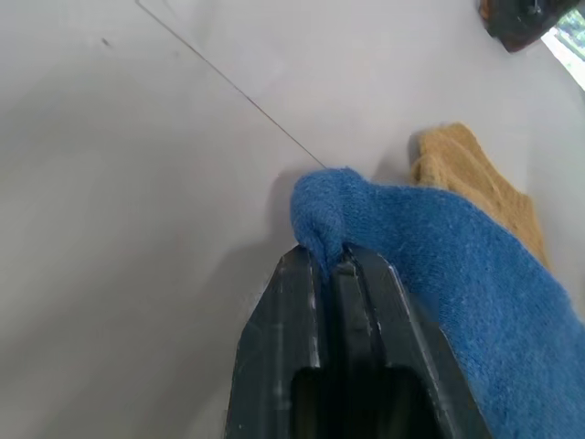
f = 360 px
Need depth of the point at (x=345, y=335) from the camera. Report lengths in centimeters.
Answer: 6.2
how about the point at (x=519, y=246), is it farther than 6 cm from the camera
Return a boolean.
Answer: True
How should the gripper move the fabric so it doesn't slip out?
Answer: Keep a firm pinch and lift slowly.
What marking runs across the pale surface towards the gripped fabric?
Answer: A thin, dark, straight line runs across it.
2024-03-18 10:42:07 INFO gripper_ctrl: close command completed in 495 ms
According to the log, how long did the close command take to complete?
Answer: The close command took 495 ms.
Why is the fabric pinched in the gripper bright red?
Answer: It isn't red; it's blue.
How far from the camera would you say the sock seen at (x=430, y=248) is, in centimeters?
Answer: 10.2
